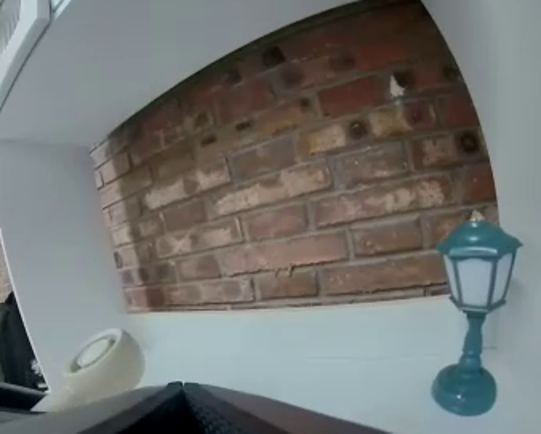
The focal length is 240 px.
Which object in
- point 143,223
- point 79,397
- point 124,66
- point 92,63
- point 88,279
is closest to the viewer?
point 79,397

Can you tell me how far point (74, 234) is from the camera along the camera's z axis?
1.316 feet

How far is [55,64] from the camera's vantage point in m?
0.240

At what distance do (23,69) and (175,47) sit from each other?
22.7cm

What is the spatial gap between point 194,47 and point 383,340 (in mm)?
519

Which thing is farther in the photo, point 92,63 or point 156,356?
point 156,356

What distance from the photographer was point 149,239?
1.785 ft

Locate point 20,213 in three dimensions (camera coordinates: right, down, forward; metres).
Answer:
(-0.446, -0.031, 0.295)

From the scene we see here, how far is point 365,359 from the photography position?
33.8cm

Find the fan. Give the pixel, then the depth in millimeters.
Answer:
[95, 359], 139 millimeters

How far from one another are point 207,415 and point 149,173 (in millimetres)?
563

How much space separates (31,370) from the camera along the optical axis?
42.7 centimetres

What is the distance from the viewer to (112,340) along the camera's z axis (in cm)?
15.8

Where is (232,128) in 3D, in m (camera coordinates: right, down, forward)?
(-0.066, -0.173, 0.479)

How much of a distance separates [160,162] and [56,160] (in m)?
0.239

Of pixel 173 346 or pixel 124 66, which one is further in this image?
pixel 173 346

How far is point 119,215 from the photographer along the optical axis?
56.9 centimetres

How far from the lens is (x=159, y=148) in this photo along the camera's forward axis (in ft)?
1.715
